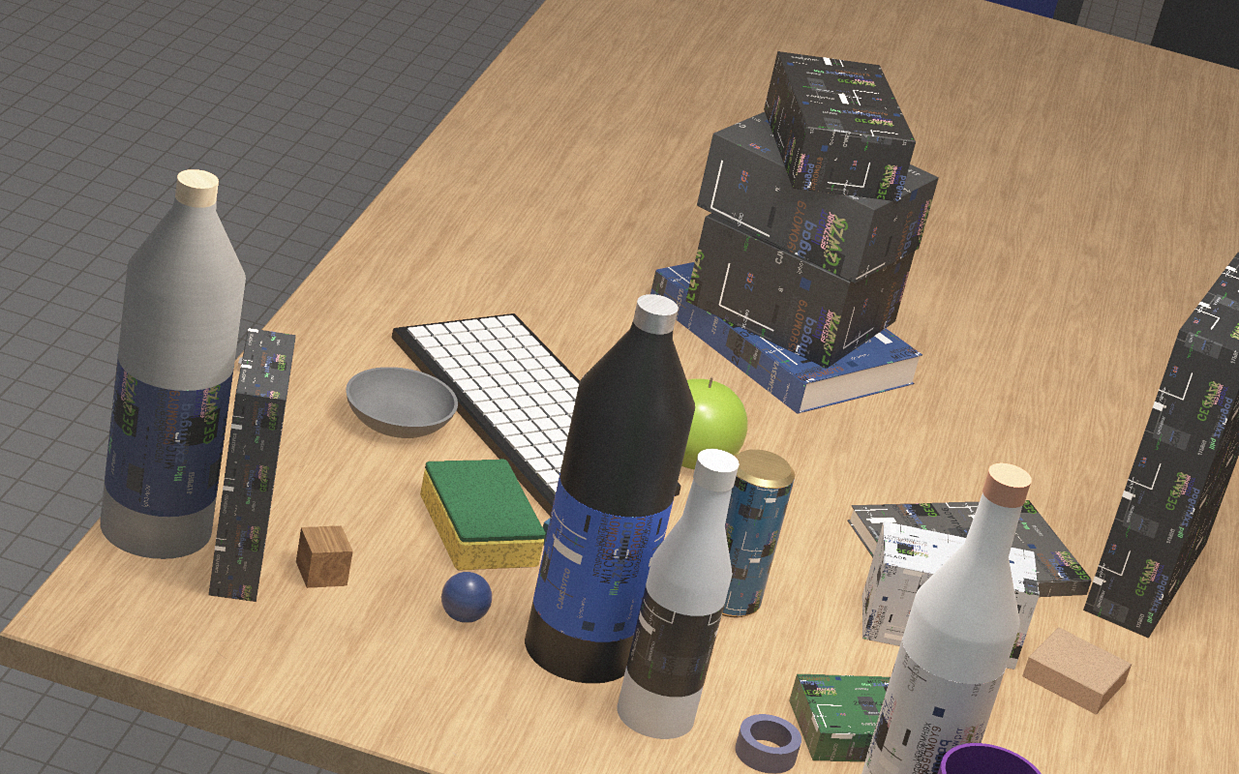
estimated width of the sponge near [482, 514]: 9cm.
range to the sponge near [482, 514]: 208cm.
